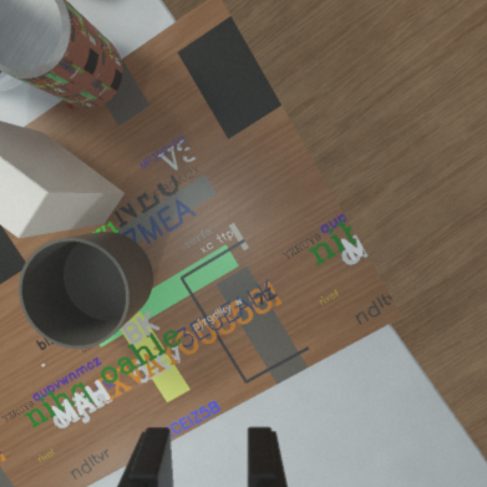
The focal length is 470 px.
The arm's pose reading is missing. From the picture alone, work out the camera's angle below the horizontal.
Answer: 83 deg
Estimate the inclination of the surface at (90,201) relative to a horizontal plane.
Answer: 90 deg
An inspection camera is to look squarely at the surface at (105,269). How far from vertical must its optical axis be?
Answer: 0 deg
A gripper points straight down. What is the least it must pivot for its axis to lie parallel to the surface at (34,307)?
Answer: 0 deg
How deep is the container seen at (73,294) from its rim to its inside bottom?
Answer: 7.6 centimeters
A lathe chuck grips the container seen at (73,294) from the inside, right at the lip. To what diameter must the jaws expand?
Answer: 8.7 centimeters
